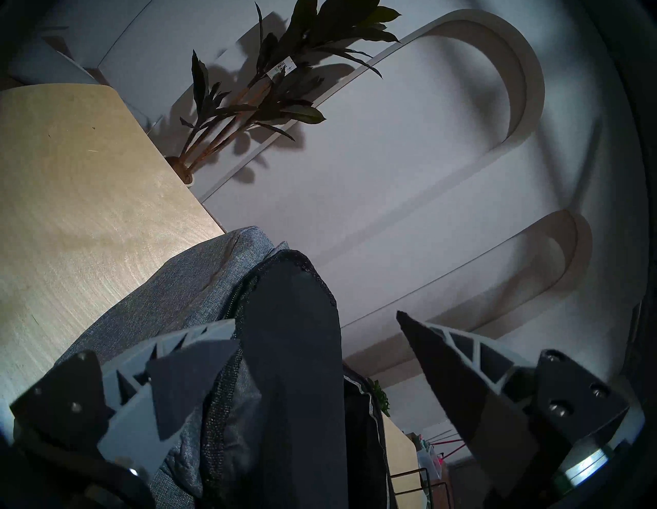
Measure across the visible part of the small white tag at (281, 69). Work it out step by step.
True size ≈ 12.7 cm
Endpoints: (269, 78), (293, 61)
Size in the image = √((293 - 269)² + (78 - 61)²) = 29 px
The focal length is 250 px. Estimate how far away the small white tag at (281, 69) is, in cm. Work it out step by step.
Depth = focal length × true size / size in the image = 250 × 12.7 / 29 = 109.5 cm
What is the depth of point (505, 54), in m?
1.152
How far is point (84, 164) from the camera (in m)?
0.274
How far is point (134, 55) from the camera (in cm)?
126.5
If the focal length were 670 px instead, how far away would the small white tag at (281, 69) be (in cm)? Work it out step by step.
Depth = focal length × true size / size in the image = 670 × 12.7 / 29 = 293.4 cm
